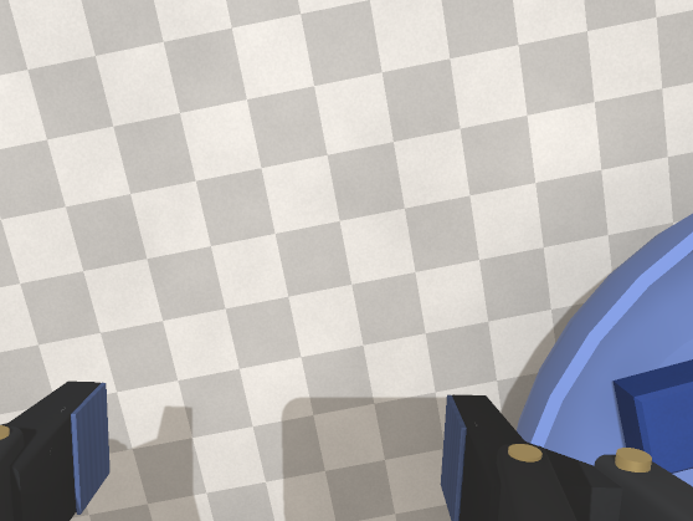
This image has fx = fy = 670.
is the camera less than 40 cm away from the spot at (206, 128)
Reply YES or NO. YES
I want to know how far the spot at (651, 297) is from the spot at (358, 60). 10.4 cm
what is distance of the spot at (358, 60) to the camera 18.4 cm
